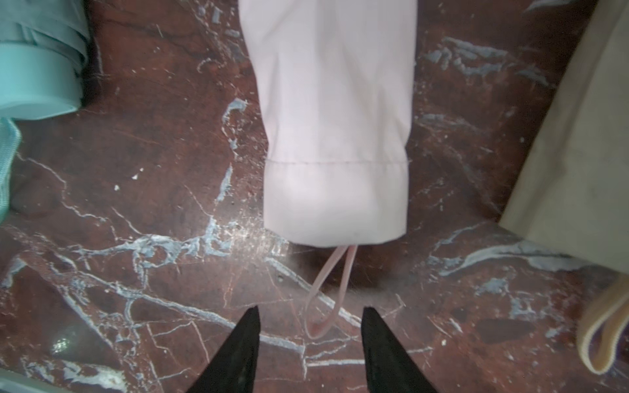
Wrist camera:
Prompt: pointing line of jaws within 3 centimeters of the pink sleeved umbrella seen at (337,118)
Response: no

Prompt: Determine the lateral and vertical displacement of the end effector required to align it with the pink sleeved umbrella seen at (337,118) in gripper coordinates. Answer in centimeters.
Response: 0.9 centimeters right, then 7.6 centimeters up

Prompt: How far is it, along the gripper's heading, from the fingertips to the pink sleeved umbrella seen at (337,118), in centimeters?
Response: about 1.4 centimeters

